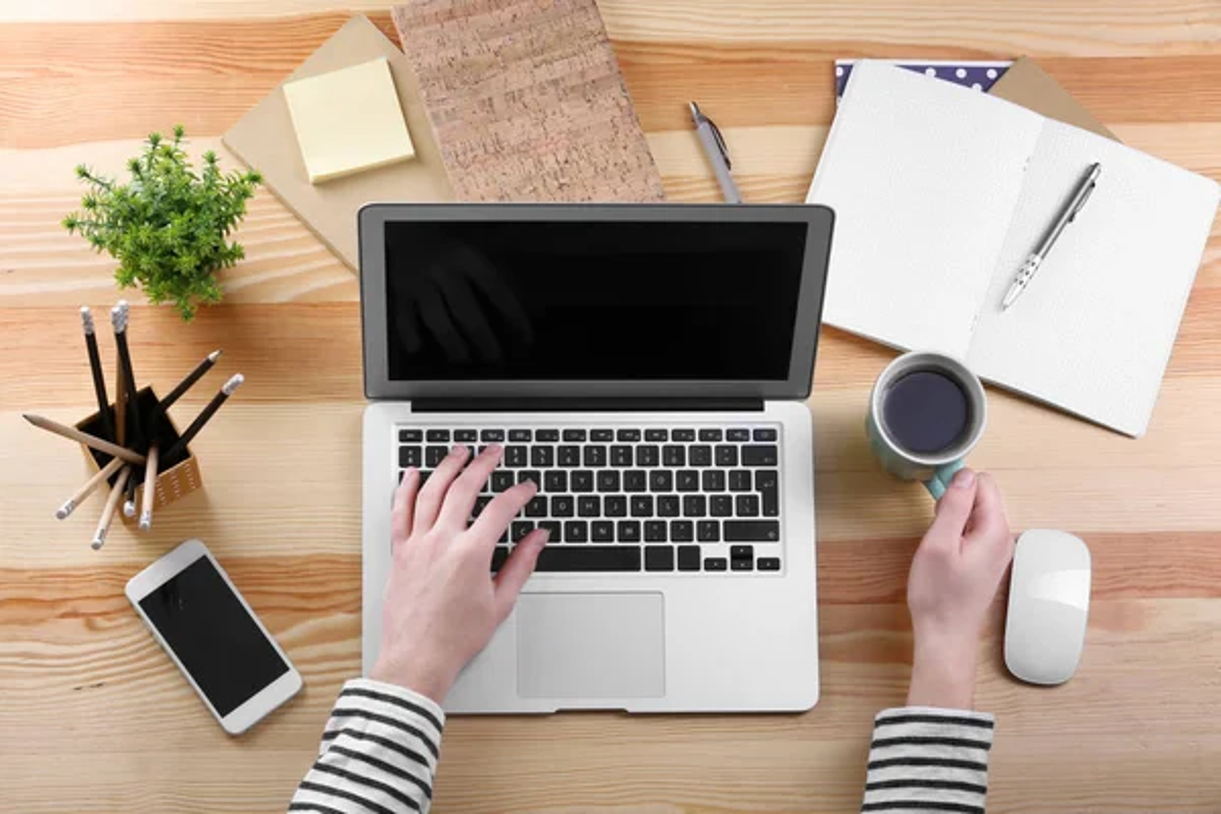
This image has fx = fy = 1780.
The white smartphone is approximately 0.06 m in width.
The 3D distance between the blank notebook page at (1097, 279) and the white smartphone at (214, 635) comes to 0.69 m.
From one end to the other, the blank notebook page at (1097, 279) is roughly 0.20 m.
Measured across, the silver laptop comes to 0.35 m.
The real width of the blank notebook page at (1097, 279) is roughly 0.14 m.
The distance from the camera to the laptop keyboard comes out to 1.26 m.
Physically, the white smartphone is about 0.13 m in length.
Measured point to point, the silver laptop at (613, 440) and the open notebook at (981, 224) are 0.32 m apart.
